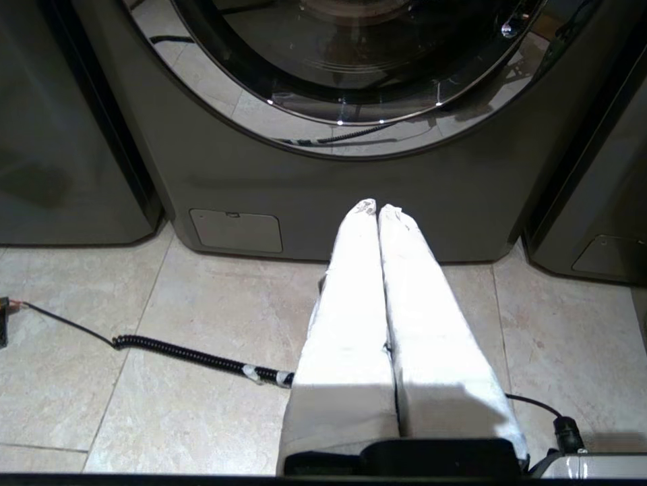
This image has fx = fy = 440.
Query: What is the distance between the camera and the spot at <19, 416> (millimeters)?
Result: 739
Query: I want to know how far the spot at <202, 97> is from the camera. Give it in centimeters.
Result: 59.1
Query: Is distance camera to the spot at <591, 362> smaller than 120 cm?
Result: yep
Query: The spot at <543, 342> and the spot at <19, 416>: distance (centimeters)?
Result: 90.4
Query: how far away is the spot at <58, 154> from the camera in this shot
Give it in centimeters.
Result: 72.5
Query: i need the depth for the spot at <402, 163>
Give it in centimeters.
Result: 66.4
